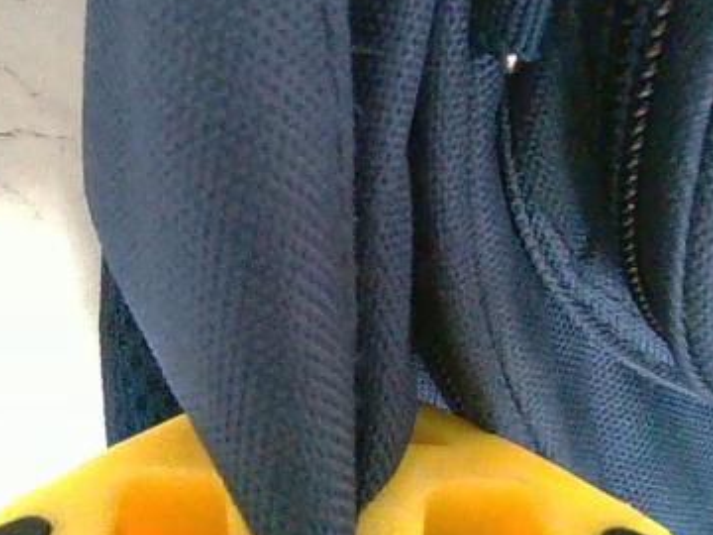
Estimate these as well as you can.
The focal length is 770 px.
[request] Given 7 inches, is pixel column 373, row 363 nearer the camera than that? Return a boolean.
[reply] True
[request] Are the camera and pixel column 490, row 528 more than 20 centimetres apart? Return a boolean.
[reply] False
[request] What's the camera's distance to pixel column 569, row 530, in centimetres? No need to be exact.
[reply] That's 7 centimetres.
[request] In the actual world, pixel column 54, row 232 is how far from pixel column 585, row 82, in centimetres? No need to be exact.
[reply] My estimate is 9 centimetres.
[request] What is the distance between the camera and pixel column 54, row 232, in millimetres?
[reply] 124 millimetres from the camera.
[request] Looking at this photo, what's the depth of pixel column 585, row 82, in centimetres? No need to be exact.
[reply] Approximately 10 centimetres.
